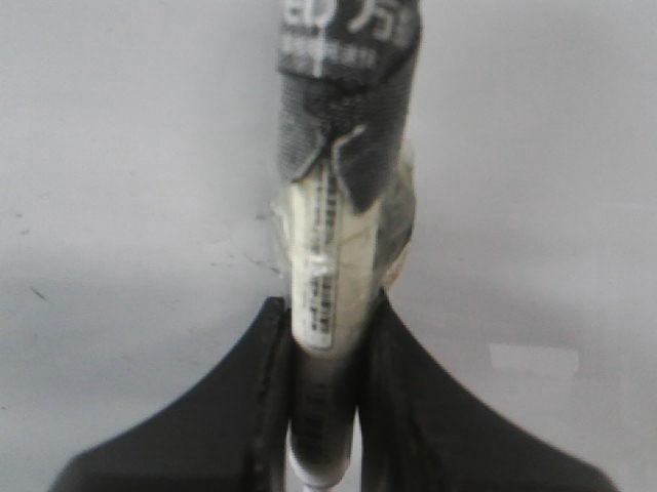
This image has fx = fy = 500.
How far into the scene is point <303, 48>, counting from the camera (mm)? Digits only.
74

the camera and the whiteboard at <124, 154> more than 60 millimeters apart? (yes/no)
Yes

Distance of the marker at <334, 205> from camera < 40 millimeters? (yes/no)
No

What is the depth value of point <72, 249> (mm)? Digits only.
116

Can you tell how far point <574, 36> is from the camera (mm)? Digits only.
93

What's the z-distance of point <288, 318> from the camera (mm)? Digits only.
109

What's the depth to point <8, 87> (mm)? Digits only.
101

